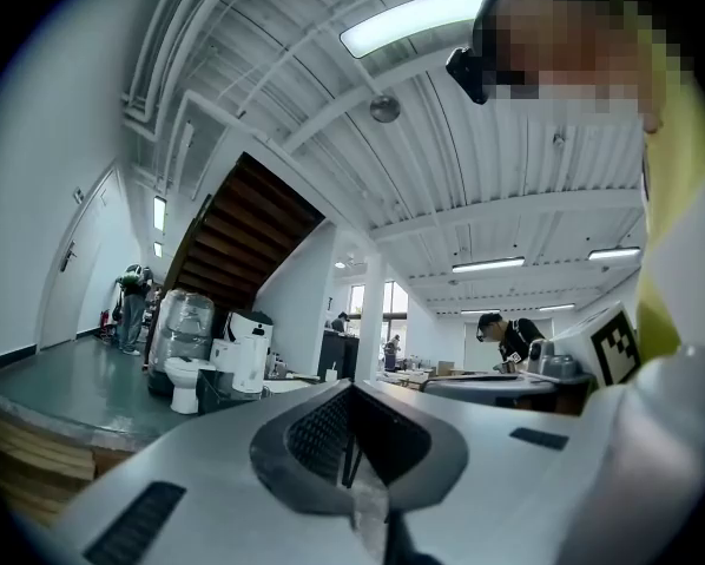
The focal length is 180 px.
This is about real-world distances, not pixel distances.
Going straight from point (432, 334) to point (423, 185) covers 16.8ft.
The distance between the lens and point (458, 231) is 8.0ft.
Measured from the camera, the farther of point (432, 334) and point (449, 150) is point (432, 334).
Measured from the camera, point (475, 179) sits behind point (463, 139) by 1.2ft.
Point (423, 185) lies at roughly 5.2ft from the camera.
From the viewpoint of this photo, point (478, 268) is 8.0ft away.
